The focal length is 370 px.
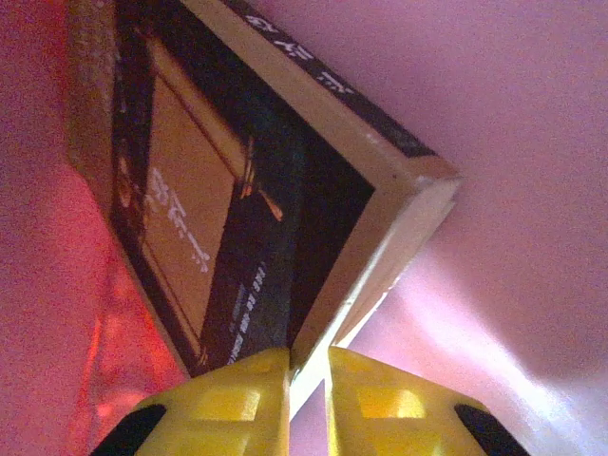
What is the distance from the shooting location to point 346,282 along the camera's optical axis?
81mm

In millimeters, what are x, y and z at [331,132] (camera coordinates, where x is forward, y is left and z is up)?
(79, -5, 20)

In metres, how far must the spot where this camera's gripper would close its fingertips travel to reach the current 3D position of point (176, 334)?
0.08

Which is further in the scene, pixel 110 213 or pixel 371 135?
pixel 110 213

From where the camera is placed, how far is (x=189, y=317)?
0.14m

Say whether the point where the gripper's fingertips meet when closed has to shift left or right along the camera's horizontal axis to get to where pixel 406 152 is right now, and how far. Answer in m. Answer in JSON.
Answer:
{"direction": "right", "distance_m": 0.020}

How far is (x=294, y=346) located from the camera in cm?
9.6

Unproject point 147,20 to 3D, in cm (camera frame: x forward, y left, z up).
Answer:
(12.4, 5.4, 6.9)

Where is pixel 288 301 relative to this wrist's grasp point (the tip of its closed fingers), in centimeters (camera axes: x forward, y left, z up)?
(0.2, 0.5, 1.5)

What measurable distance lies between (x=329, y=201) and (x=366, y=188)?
0.033 ft

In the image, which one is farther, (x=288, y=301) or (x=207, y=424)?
(x=288, y=301)

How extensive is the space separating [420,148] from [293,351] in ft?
0.20

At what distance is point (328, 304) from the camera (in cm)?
8.5

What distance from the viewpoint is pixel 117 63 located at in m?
0.15

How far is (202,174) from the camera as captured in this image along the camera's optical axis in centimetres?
11.7

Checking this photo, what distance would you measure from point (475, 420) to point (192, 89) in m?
0.11

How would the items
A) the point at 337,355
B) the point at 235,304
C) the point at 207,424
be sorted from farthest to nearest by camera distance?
the point at 235,304 → the point at 337,355 → the point at 207,424

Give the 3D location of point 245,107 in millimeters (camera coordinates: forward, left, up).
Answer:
(97, 16, 31)

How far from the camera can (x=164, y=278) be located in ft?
0.49

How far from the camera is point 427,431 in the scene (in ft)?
0.19

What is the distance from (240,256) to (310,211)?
0.109 ft

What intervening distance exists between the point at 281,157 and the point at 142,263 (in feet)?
0.35

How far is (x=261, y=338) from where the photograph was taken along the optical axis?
107 mm

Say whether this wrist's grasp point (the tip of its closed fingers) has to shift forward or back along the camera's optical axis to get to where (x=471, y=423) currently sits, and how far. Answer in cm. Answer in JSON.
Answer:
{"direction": "back", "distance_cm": 3.5}

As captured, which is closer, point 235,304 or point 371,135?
point 371,135

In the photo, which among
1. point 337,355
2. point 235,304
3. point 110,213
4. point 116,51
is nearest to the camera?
point 337,355

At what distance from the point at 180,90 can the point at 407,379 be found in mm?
105
